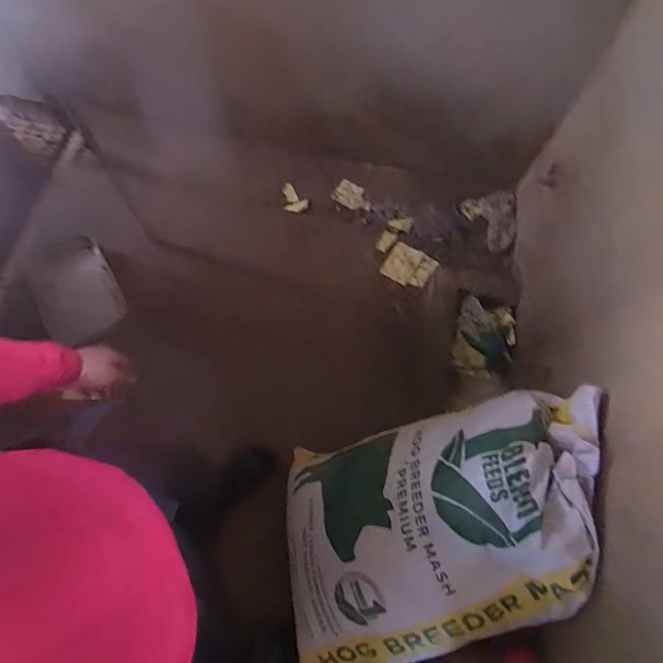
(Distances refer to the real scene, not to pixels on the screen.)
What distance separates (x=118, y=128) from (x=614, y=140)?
1755 millimetres

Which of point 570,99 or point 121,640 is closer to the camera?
point 121,640

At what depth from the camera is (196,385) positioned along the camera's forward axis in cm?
167.8

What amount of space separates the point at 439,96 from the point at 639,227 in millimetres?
795

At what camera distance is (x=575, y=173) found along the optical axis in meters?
1.49

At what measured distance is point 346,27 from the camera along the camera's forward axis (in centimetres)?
148.8

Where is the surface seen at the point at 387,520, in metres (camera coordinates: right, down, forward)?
(0.127, 0.433, 1.015)

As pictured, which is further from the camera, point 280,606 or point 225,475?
point 225,475

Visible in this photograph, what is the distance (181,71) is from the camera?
5.401 ft

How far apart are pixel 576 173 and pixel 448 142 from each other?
0.46m

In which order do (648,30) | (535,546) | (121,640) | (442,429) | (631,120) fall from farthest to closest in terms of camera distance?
(631,120), (648,30), (442,429), (535,546), (121,640)

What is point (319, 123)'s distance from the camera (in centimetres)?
174.5

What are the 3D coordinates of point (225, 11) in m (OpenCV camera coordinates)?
(-0.352, -1.062, 1.475)

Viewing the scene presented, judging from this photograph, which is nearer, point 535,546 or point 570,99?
point 535,546

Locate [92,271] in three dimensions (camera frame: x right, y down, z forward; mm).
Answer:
(-868, -219, 1610)

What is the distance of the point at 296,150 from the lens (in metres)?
1.81

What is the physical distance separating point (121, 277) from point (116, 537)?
4.864ft

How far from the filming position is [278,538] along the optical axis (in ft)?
4.69

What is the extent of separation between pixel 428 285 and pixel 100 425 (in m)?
1.28

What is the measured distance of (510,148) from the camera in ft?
5.19

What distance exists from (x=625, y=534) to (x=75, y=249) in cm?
174.9

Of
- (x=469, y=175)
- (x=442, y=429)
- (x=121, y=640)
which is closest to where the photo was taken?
(x=121, y=640)

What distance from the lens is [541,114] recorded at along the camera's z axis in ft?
4.83
